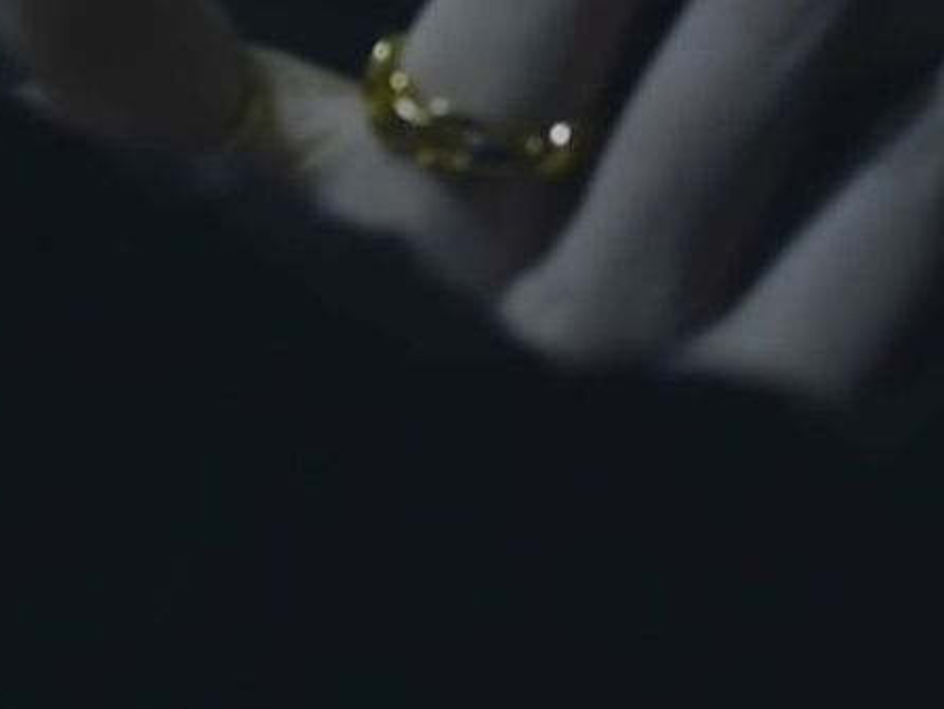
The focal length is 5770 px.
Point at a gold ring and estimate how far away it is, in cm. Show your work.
Pixel: (461, 129)
Edge pixels: (364, 93), (577, 171)
Size in pixels = √((577 - 364)² + (171 - 93)²) = 227 px
Actual size ≈ 2.1 cm
Distance = focal length × actual size / size in pixels = 5770 × 2.1 / 227 = 53.4 cm
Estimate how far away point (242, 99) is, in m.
0.555
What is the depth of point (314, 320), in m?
0.536
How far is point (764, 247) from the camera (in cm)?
53.7
